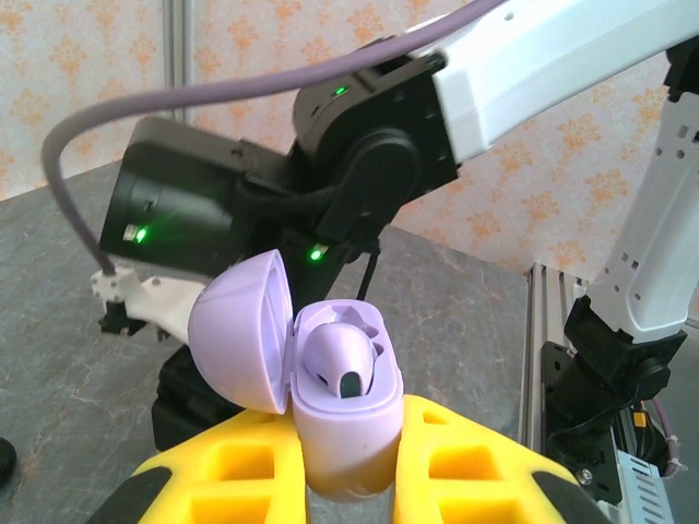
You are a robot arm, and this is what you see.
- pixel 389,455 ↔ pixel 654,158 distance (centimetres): 34
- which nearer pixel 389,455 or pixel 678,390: pixel 389,455
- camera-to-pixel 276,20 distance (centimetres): 70
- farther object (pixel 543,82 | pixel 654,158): pixel 654,158
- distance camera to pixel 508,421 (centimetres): 44
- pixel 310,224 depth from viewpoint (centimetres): 20
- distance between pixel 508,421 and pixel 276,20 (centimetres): 68
